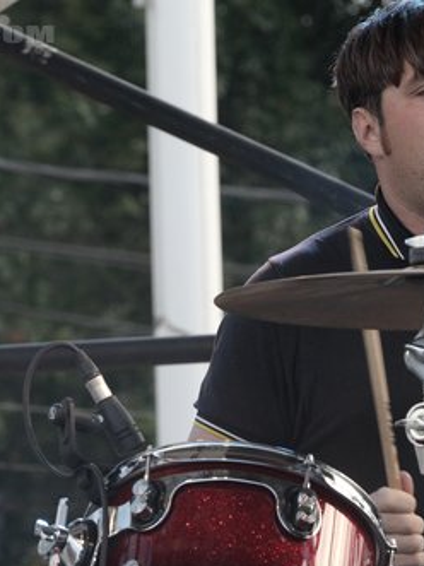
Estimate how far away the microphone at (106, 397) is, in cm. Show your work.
Edge pixels: (76, 348), (137, 454)
Actual size across the line of sight ~ 19.5 cm
Apparent size = sqrt((137 - 76)**2 + (454 - 348)**2) = 122 px
Focal length ~ 4130 px
Distance from the camera = focal length * actual size / apparent size = 4130 * 19.5 / 122 = 660.1 cm
